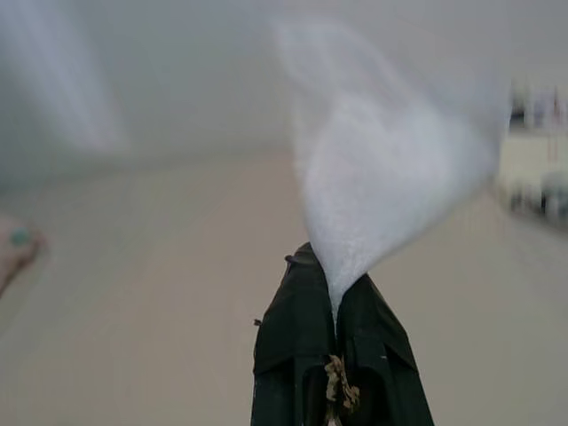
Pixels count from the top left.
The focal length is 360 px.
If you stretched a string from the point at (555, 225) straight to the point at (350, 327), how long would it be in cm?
64.7 cm
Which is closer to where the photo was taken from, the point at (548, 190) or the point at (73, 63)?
the point at (548, 190)
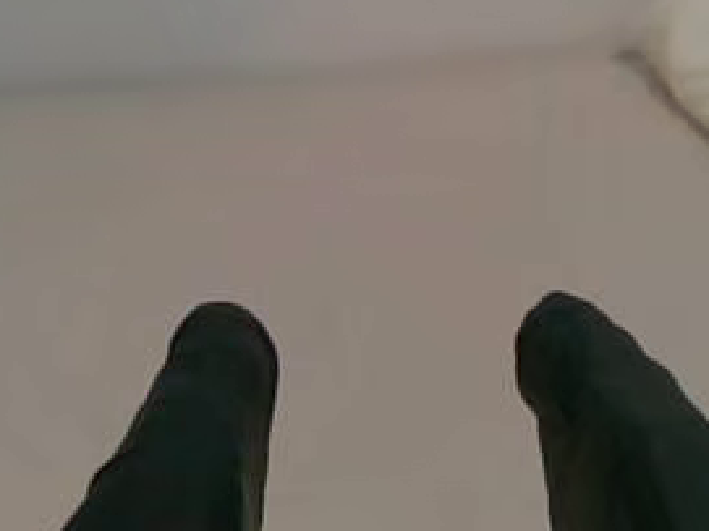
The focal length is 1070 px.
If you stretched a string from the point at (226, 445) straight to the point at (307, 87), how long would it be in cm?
84.5 cm
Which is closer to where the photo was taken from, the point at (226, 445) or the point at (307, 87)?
the point at (226, 445)
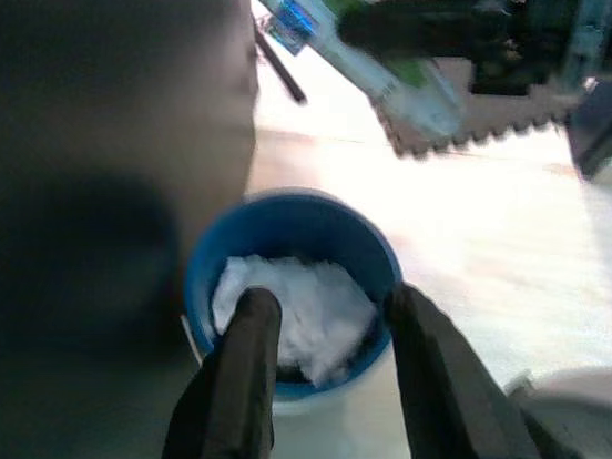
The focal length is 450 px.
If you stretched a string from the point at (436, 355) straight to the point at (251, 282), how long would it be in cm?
60.6 cm
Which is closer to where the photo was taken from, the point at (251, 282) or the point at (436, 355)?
the point at (436, 355)
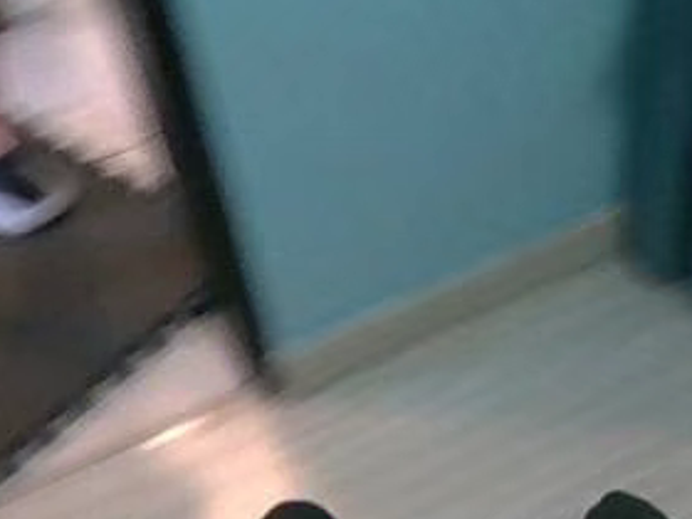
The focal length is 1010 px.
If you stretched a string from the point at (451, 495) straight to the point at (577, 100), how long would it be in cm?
39.4 cm
